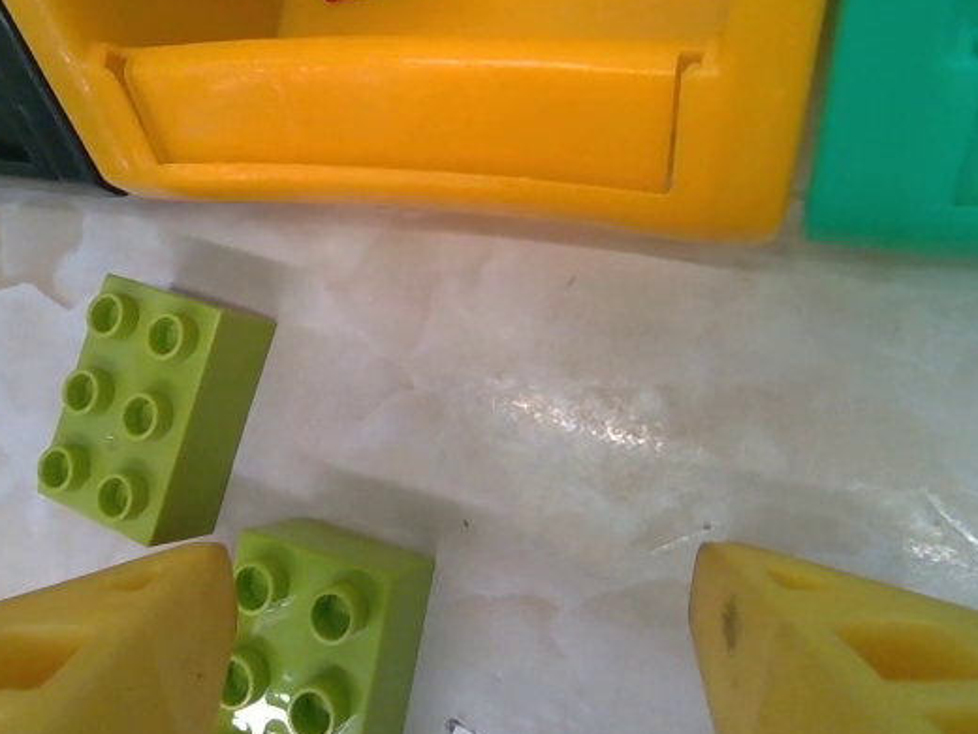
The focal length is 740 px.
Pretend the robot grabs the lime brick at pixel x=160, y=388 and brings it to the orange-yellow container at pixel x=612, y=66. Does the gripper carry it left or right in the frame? right
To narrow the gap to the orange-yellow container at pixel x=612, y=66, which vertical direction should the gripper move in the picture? up
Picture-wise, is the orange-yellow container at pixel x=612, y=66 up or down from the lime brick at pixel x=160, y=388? up
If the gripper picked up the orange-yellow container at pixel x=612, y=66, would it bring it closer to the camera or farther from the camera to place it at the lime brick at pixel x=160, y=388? farther
